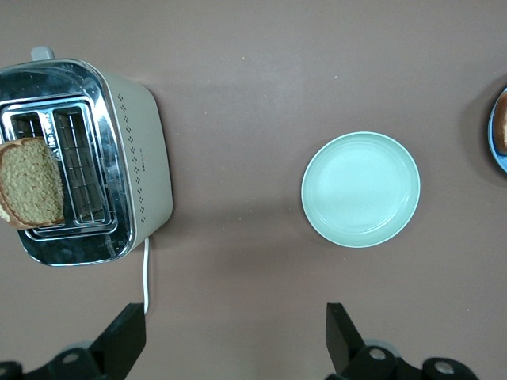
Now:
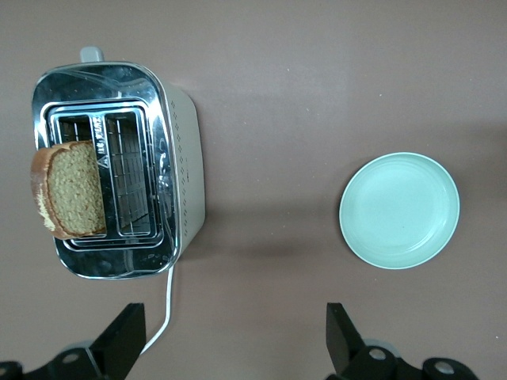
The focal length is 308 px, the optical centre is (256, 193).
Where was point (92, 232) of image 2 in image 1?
[51, 222]
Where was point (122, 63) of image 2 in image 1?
[65, 60]
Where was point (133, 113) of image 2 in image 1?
[79, 108]
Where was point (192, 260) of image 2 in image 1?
[166, 249]
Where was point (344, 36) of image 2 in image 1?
[295, 21]
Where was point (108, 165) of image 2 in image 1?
[60, 158]
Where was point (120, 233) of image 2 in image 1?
[77, 222]
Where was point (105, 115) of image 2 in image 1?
[53, 110]
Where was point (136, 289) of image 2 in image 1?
[115, 278]
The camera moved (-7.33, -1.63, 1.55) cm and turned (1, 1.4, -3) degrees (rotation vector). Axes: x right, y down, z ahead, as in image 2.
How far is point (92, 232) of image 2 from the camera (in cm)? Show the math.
Match in image 1: (51, 222)
Lens distortion: small
Corrected for the turn = (51, 222) rotated by (-1, -1.4, 3) degrees = (38, 217)
Parallax in x = 38 - 92 = -54 px
Pixels from centre = 38 - 256 = -218 px
Depth = (focal length * move right - pixels from centre * move ahead) / parallax = (308 * (-7.33) - (-218) * 1.55) / (-54) = (-2257.64 - (-337.9)) / (-54) = -1919.74 / (-54) = 35.6 cm
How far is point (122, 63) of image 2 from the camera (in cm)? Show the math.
Match in image 1: (65, 60)
Lens distortion: small
Corrected for the turn = (65, 60) rotated by (-1, -1.4, 3) degrees = (63, 54)
Parallax in x = 63 - 122 = -59 px
Pixels from centre = 63 - 256 = -193 px
Depth = (focal length * move right - pixels from centre * move ahead) / parallax = (308 * (-7.33) - (-193) * 1.55) / (-59) = (-2257.64 - (-299.15)) / (-59) = -1958.49 / (-59) = 33.2 cm
